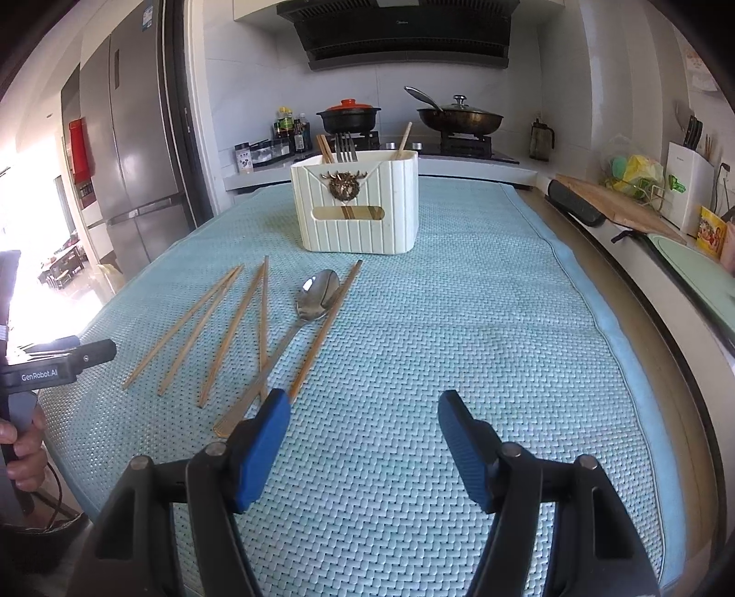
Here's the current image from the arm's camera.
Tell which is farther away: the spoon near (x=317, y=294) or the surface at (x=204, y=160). surface at (x=204, y=160)
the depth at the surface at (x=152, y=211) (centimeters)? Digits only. 91.3
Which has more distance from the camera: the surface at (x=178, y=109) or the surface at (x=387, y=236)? surface at (x=178, y=109)
